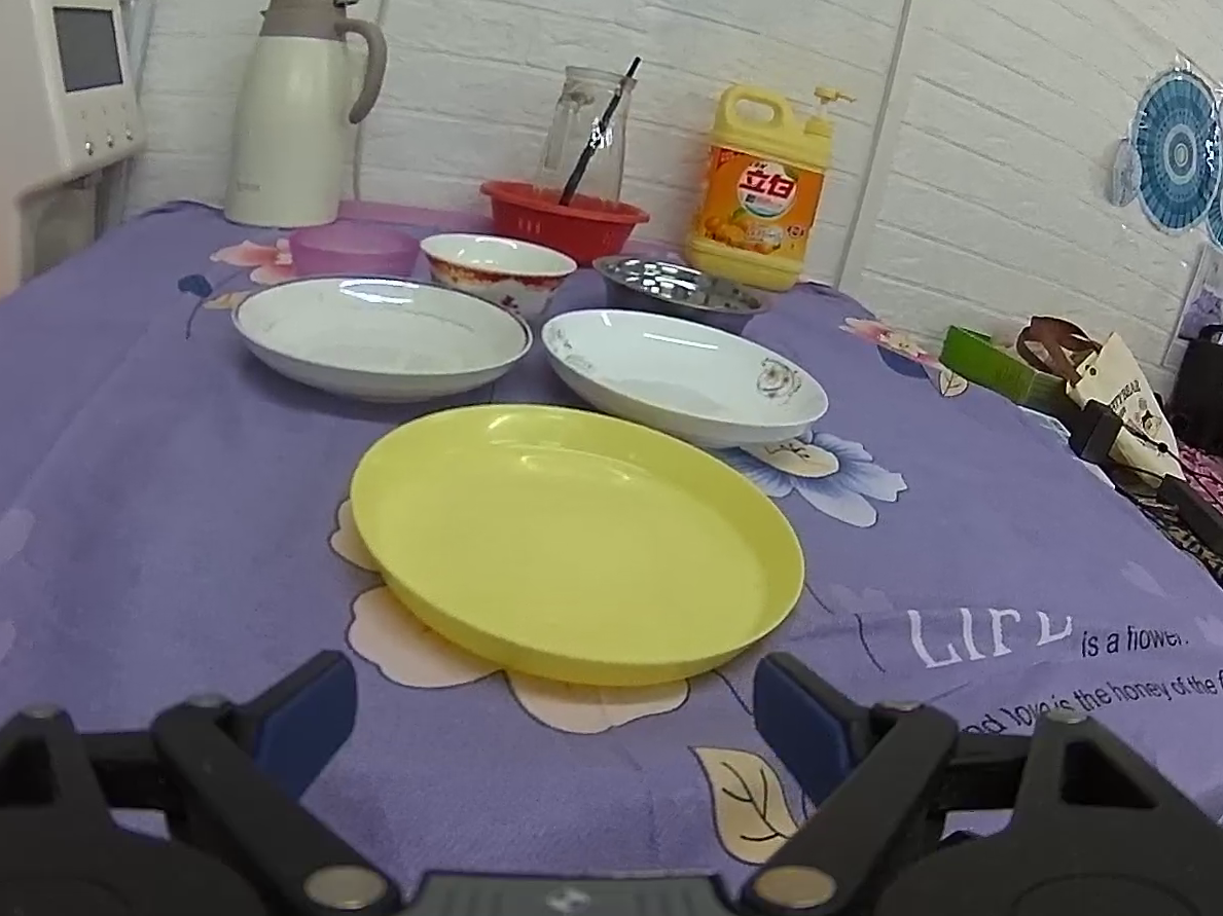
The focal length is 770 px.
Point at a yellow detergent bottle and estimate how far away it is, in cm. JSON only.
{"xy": [769, 158], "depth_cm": 82.1}
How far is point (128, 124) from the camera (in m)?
0.71
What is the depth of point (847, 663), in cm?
27.5
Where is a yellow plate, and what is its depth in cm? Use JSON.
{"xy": [587, 548], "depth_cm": 31.3}
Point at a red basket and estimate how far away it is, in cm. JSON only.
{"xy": [592, 228], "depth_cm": 75.6}
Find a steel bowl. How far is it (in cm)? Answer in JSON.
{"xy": [627, 293], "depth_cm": 55.9}
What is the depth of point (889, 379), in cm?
64.7
